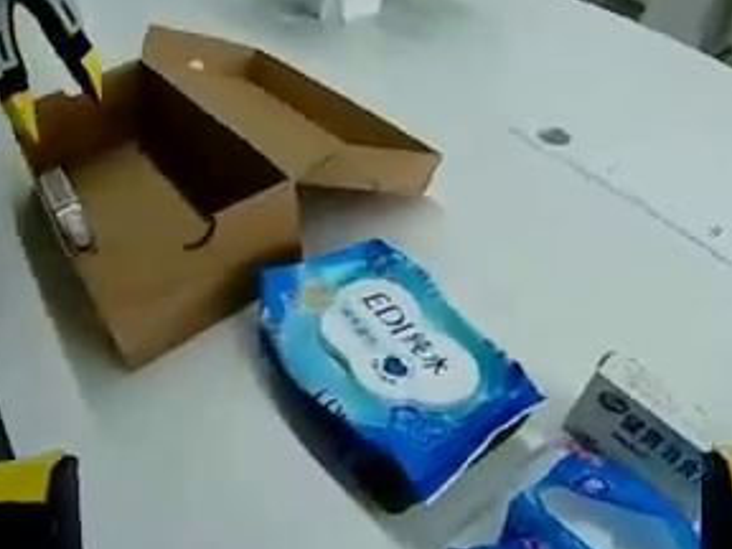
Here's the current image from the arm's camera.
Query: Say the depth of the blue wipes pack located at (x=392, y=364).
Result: 30.8 centimeters.
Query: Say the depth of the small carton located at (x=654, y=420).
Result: 25.9 centimeters.
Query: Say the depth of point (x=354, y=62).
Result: 68.8 centimeters.
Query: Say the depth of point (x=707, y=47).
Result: 250.3 centimeters.
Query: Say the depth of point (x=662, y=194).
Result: 49.8 centimeters.
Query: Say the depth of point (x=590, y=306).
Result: 39.6 centimeters.
